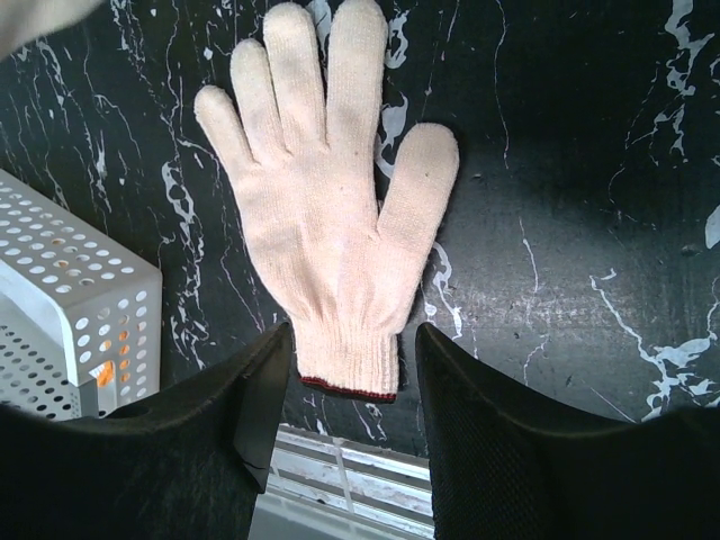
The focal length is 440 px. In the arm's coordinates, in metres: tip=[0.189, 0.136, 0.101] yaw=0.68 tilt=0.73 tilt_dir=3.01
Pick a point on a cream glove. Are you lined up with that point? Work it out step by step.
Cream glove: pixel (339, 264)
Spot straight below the gripper: (449, 261)
Gap right in the image ≈ -0.060 m
Gap up in the image ≈ -0.011 m
Image right, in the arm's axes = (cos(yaw), sin(yaw)) = (cos(0.68), sin(0.68)) = (0.778, 0.629)
Image up, in the arm's axes = (-sin(yaw), cos(yaw)) = (-0.629, 0.778)
Move = gap right · image right + gap up · image up = -0.060 · (0.778, 0.629) + (-0.011) · (-0.629, 0.778) = (-0.040, -0.046) m
Goal = tip + move = (0.189, 0.136) + (-0.040, -0.046) = (0.149, 0.090) m
Distance to move = √((-0.040)² + (-0.046)²) = 0.061 m
Lined up (within 0.02 m)? 0.061 ≥ 0.02, so no
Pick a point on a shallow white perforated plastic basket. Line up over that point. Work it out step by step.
Shallow white perforated plastic basket: pixel (81, 297)
Spot straight below the gripper: (449, 261)
Gap right in the image ≈ -0.223 m
Gap up in the image ≈ -0.046 m
Image right, in the arm's axes = (cos(yaw), sin(yaw)) = (cos(0.68), sin(0.68)) = (0.778, 0.629)
Image up, in the arm's axes = (-sin(yaw), cos(yaw)) = (-0.629, 0.778)
Move = gap right · image right + gap up · image up = -0.223 · (0.778, 0.629) + (-0.046) · (-0.629, 0.778) = (-0.145, -0.176) m
Goal = tip + move = (0.189, 0.136) + (-0.145, -0.176) = (0.044, -0.040) m
Distance to move = √((-0.145)² + (-0.176)²) = 0.228 m
Lined up before moving (within 0.02 m)? 0.228 ≥ 0.02, so no
